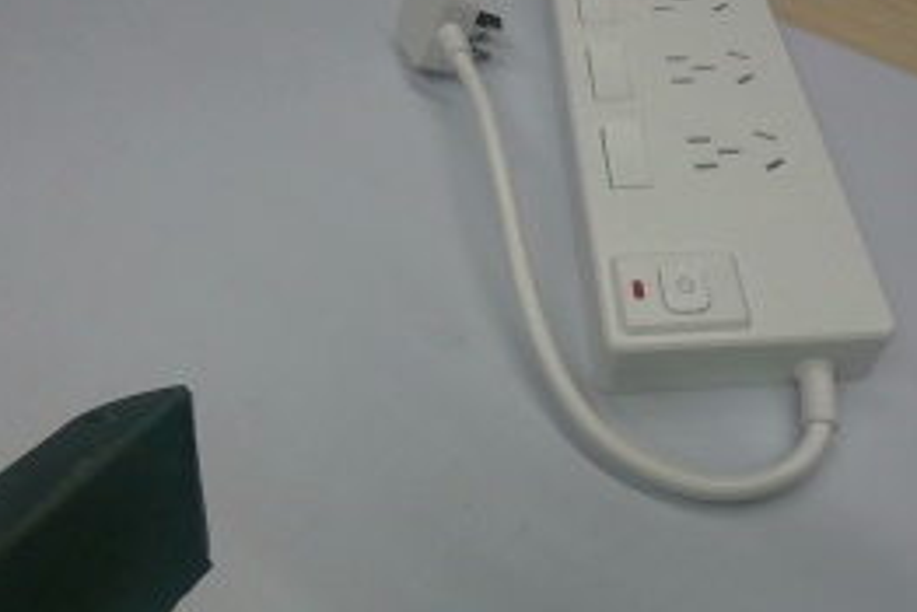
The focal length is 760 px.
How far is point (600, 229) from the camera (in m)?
0.240
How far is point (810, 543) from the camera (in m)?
0.211
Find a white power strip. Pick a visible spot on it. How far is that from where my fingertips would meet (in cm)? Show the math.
Where the fingertips would meet: pixel (559, 407), depth ≈ 11.2 cm
White power strip: pixel (729, 267), depth ≈ 22.9 cm
Ahead = object depth − fingertip depth = 22.9 − 11.2 = 11.7 cm
Right of the fingertips ≈ 6.0 cm
Down from the fingertips ≈ -3.5 cm
Straight-line distance = √(ahead² + right² + down²) = √(11.7² + 6.0² + (-3.5)²) = 13.6 cm
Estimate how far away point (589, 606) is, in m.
0.203
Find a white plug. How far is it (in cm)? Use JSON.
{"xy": [442, 5], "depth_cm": 29.1}
